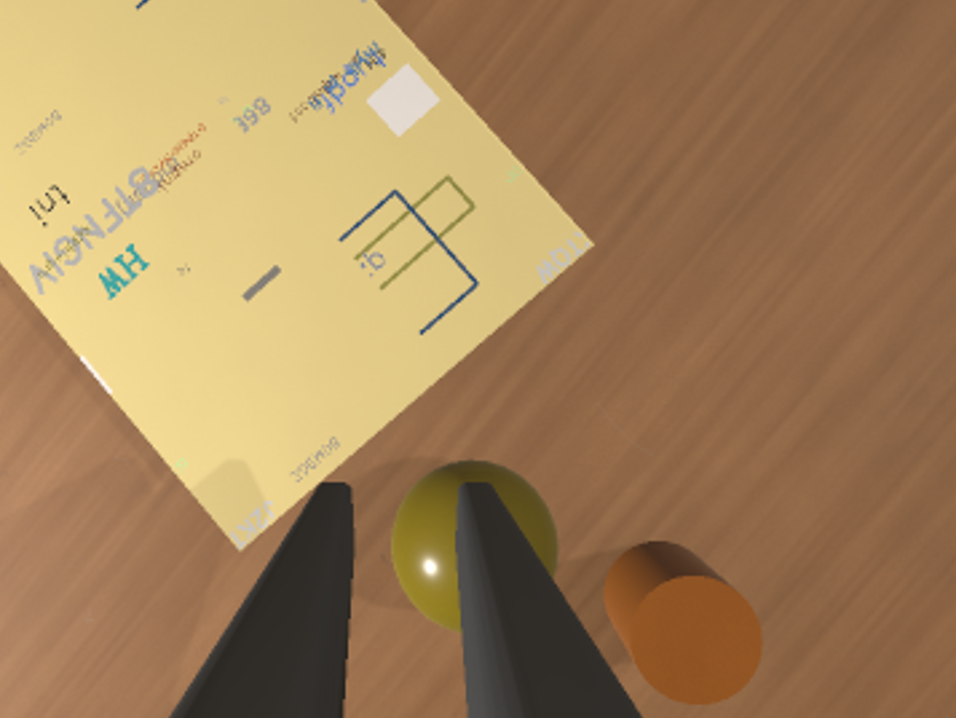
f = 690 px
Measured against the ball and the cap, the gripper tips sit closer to the ball.
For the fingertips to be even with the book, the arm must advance 10.6 centimeters.
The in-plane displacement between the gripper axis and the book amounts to 5.4 centimeters to the left and 2.5 centimeters up.
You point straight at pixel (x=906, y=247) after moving 14.0 centimeters to the right and 0.3 centimeters up.
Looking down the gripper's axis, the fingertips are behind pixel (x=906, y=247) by 9.7 centimeters.
